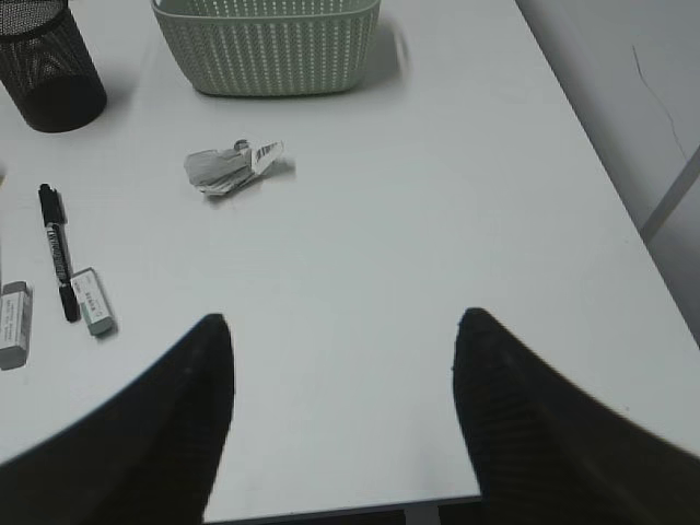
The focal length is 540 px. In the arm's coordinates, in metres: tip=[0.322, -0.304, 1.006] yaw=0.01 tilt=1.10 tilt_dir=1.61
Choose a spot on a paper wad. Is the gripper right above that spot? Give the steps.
Paper wad: at (228, 166)
Where the gripper would land: below the picture
Offset right in the picture ≈ -0.097 m
Offset up in the picture ≈ 0.256 m
Picture right, in the arm's axes = (cos(yaw), sin(yaw)) = (cos(0.01), sin(0.01)) = (1.000, 0.010)
Picture up, in the arm's axes = (-sin(yaw), cos(yaw)) = (-0.010, 1.000)
Move = offset right × picture right + offset up × picture up = -0.097 × (1.000, 0.010) + 0.256 × (-0.010, 1.000) = (-0.100, 0.255) m
Target = tip + move = (0.322, -0.304) + (-0.100, 0.255) = (0.222, -0.049) m
Distance to move = √((-0.100)² + 0.255²) = 0.274 m
Lined up (within 0.02 m)? 0.274 ≥ 0.02, so no
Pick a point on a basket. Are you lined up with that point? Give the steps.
Basket: at (268, 49)
Where the gripper would land: below the picture
Offset right in the picture ≈ -0.066 m
Offset up in the picture ≈ 0.348 m
Picture right, in the arm's axes = (cos(yaw), sin(yaw)) = (cos(0.01), sin(0.01)) = (1.000, 0.010)
Picture up, in the arm's axes = (-sin(yaw), cos(yaw)) = (-0.010, 1.000)
Move = offset right × picture right + offset up × picture up = -0.066 × (1.000, 0.010) + 0.348 × (-0.010, 1.000) = (-0.069, 0.347) m
Target = tip + move = (0.322, -0.304) + (-0.069, 0.347) = (0.253, 0.043) m
Distance to move = √((-0.069)² + 0.347²) = 0.354 m
Lined up (within 0.02 m)? 0.354 ≥ 0.02, so no
